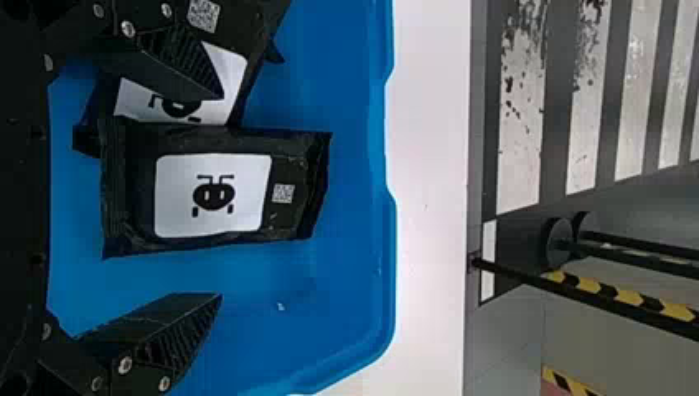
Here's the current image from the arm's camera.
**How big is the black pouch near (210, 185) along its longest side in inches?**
5.2 inches.

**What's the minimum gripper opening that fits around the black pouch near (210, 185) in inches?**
2.8 inches.

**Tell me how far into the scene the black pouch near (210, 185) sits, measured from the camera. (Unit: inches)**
8.0 inches.

